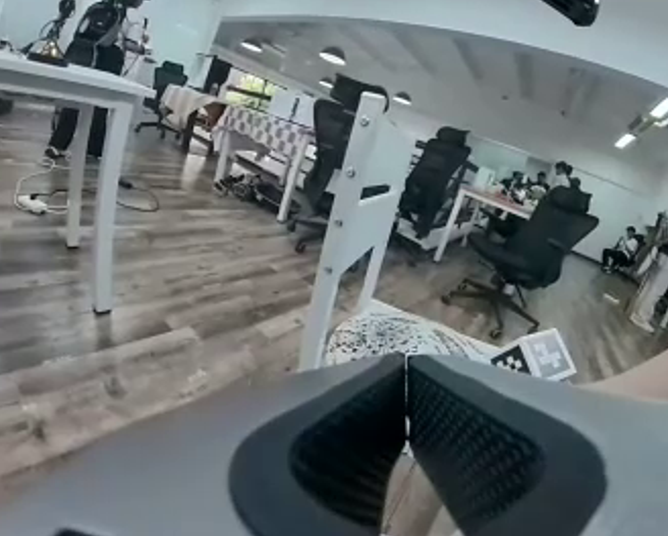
Along the camera's viewing axis, point 618,25 is 1.34 meters out.
As far as I can tell, point 392,80 is 5.63 meters from the camera.
Seen from the camera, point 418,300 lies at a depth of 1.88 meters.
Measured point to point, point 587,104 and point 463,247 are 3.46 meters apart.
The z-distance from the camera to point 546,320 is 2.06 meters.
Measured from the camera, point 243,117 is 2.49 meters away.
